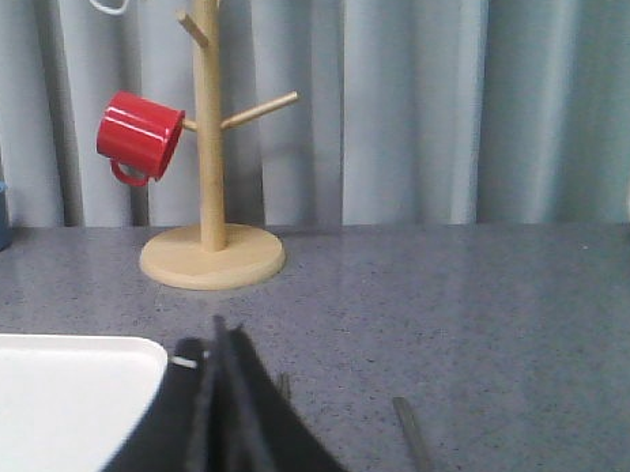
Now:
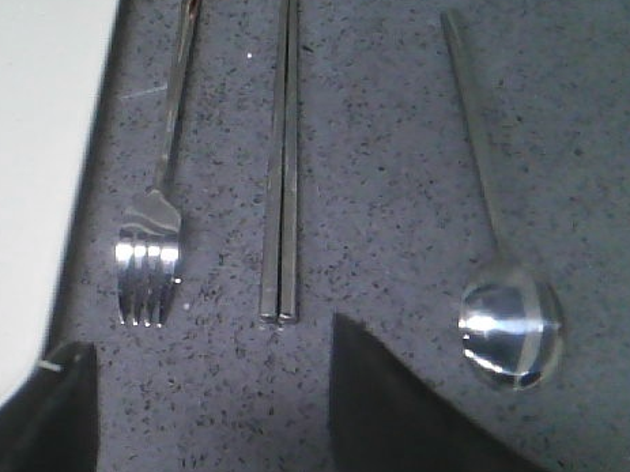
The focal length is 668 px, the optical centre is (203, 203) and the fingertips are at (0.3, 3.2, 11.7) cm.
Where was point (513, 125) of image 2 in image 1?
[454, 471]
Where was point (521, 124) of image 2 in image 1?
[461, 470]
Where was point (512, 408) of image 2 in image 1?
out of view
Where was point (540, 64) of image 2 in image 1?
[470, 432]
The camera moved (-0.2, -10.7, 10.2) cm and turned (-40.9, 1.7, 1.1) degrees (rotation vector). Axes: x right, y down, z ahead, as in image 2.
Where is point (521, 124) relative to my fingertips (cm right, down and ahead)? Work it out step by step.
Same point in image 1: (461, 470)
Lens distortion: small
Without the rotation = (461, 470) rotated by (40.9, -1.7, -1.1) degrees = (434, -34)
Disparity in y = -34 - 124 = -158 px
Pixels from centre = -34 - 203 = -237 px
Depth = (focal length · move down - pixels from centre · move ahead) / disparity = (668 · (-10.7) - (-237) · 10.2) / (-158) = (-7147.6 - (-2417.4)) / (-158) = -4730.2 / (-158) = 29.9 cm
Right of the camera = (x - centre x) · depth / focal length = (521 - 203) · 29.9 / 668 = 14.2 cm
Down from the camera = (y - centre y) · depth / focal length = (124 - 203) · 29.9 / 668 = -3.5 cm
Offset = (right, down, depth) - fingertips = (14.2, -3.5, 29.9) - (0.3, 3.2, 11.7) = (13.9, -6.7, 18.2) cm
Between the fingers? no
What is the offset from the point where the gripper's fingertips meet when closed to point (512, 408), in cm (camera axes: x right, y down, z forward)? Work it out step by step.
Same point in image 1: out of view, so can't triangulate
Depth by eye ≈ 23.3 cm
Right of the camera ≈ 10.6 cm
Down from the camera ≈ 7.1 cm
Offset = (right, down, depth) - fingertips = (10.6, 7.1, 23.3) - (0.3, 3.2, 11.7) = (10.3, 3.9, 11.6) cm
Between the fingers? no
